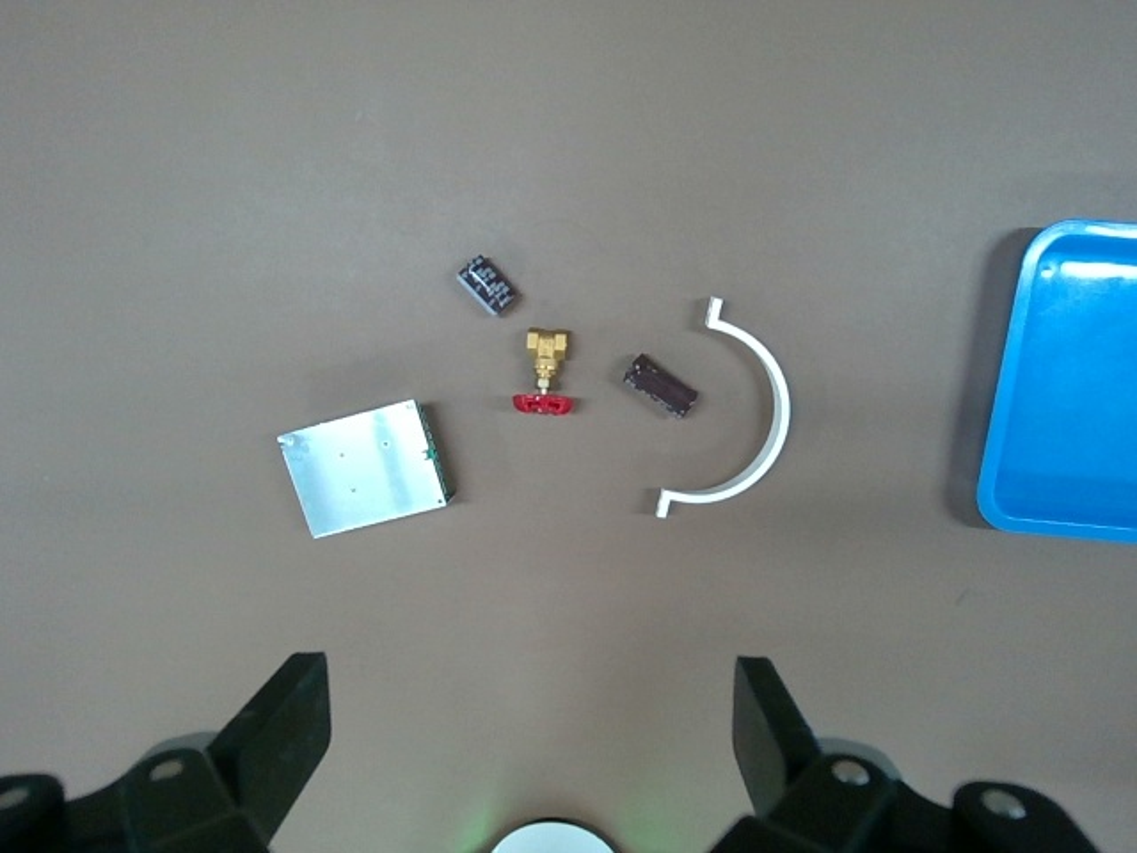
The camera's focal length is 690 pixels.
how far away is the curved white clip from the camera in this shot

about 0.599 m

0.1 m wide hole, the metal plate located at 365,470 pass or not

no

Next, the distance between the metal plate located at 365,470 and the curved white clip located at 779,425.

about 0.365 m

